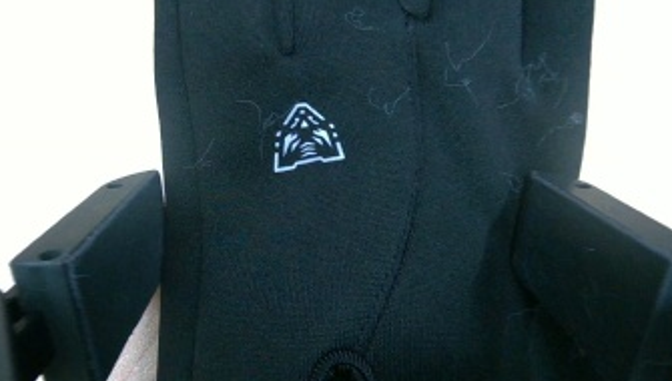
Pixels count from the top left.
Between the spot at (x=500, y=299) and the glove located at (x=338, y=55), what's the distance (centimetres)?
7
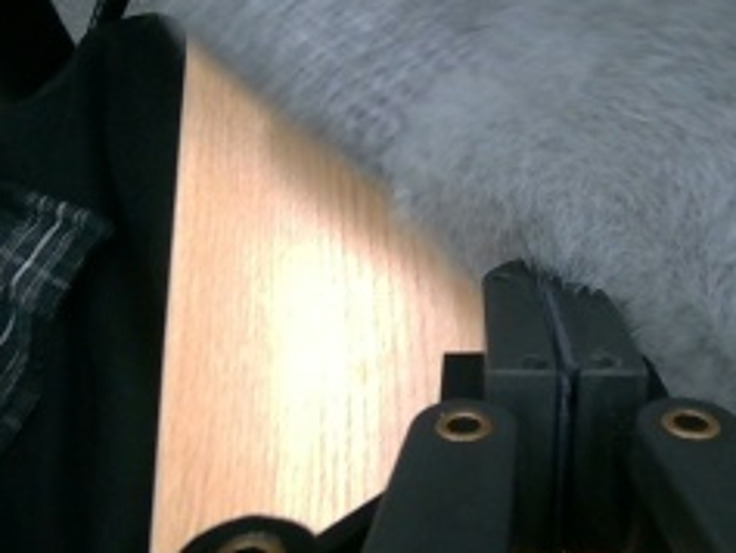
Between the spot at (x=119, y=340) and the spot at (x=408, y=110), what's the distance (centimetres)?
15
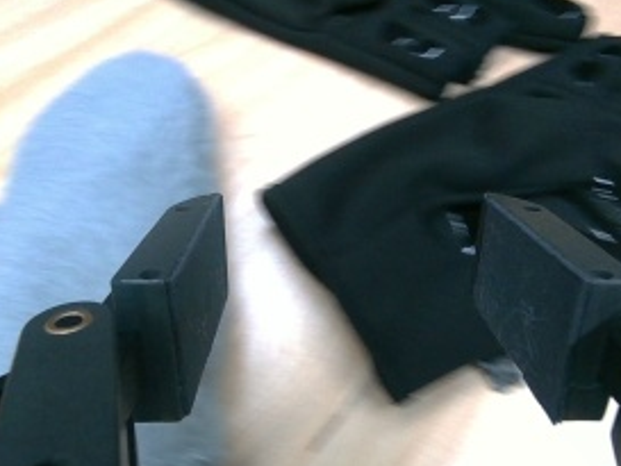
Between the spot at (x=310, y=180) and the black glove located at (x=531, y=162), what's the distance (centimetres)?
8
